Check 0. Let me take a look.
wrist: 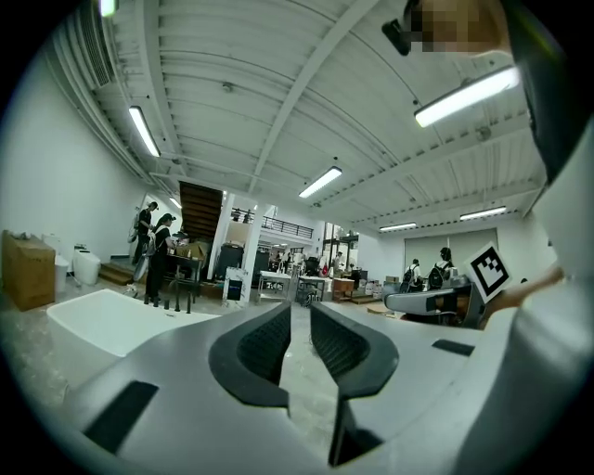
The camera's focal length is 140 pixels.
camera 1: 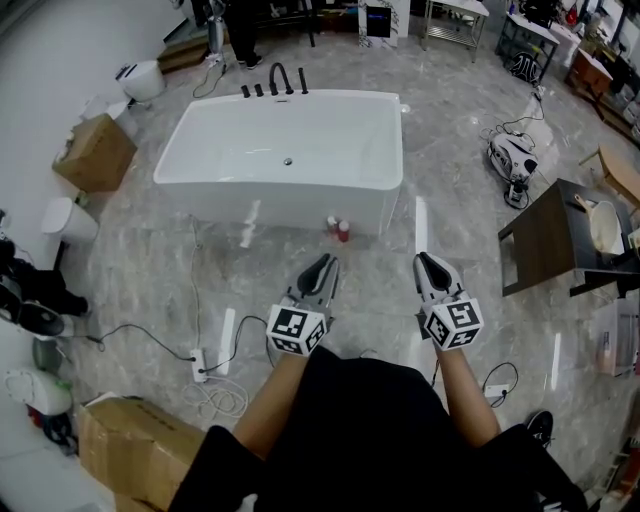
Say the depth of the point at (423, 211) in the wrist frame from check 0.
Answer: About 9.7 ft.
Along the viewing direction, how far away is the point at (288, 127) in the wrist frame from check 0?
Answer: About 5.4 ft.
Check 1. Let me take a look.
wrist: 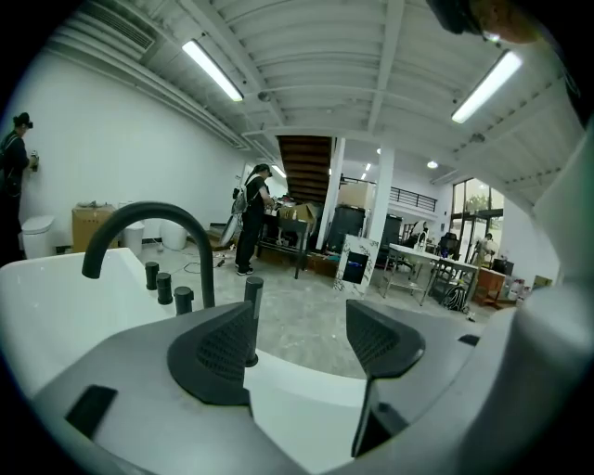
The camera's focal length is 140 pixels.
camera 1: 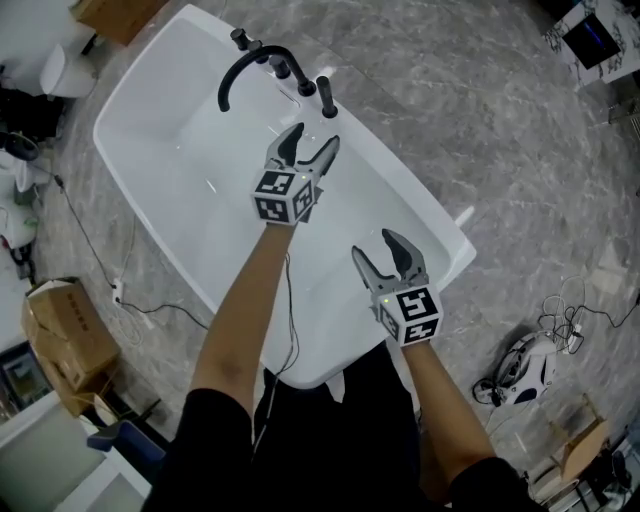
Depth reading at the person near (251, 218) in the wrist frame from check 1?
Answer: About 5.6 ft.
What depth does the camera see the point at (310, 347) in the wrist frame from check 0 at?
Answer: About 5.5 ft.
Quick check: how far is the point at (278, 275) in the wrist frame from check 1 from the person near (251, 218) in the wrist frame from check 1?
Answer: About 3.1 ft.
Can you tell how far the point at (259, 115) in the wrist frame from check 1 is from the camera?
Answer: About 7.7 ft.
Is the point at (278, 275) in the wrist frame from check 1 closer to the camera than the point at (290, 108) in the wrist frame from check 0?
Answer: No.
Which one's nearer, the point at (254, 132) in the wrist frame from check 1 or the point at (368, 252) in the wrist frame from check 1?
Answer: The point at (368, 252) in the wrist frame from check 1.
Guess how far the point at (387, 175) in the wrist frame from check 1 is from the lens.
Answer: About 6.8 ft.
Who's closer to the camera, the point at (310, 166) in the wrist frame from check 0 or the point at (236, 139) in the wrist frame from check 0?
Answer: The point at (236, 139) in the wrist frame from check 0.
